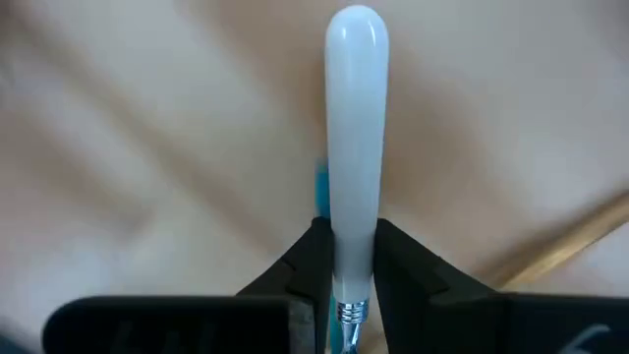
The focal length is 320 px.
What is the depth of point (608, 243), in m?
0.12
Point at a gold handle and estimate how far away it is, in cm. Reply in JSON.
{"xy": [580, 236], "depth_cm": 12.2}
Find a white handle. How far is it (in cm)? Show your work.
Pixel: (356, 117)
Edges: (328, 154), (381, 154)
Size in pixels = 381 - 328 = 53 px
Real size: about 1.5 cm
Distance from the camera = focal length * real size / size in pixels = 320 * 1.5 / 53 = 9.1 cm
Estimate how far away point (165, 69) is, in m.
0.10
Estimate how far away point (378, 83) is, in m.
0.08
